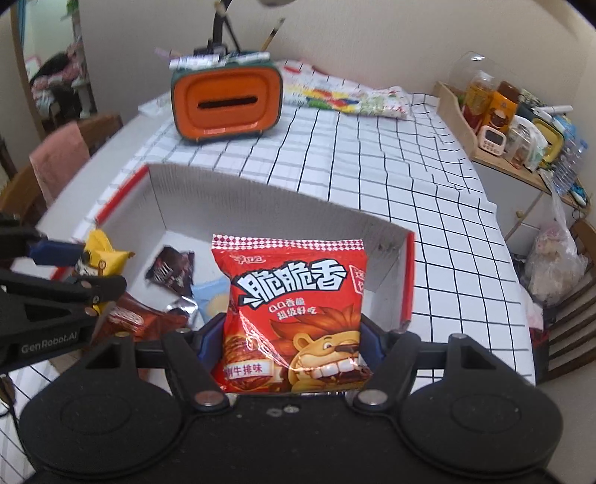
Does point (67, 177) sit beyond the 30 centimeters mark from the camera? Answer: yes
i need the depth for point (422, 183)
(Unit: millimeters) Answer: 434 millimeters
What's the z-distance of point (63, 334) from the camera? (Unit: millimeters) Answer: 81 millimeters
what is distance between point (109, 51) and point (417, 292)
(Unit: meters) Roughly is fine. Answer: 1.17 meters
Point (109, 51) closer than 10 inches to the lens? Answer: no
